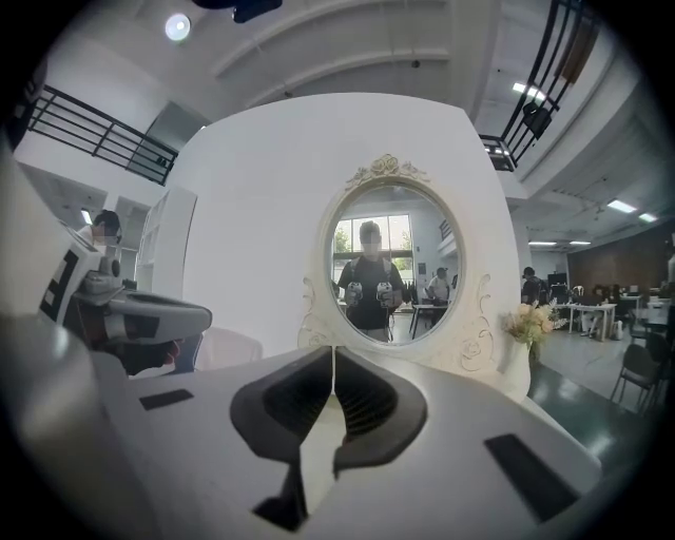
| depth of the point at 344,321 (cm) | 51.0 |
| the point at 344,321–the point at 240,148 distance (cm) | 135.7 |
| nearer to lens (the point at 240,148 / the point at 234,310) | point at 234,310 |
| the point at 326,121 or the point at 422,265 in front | point at 422,265 |
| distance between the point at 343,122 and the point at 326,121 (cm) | 10.6 |
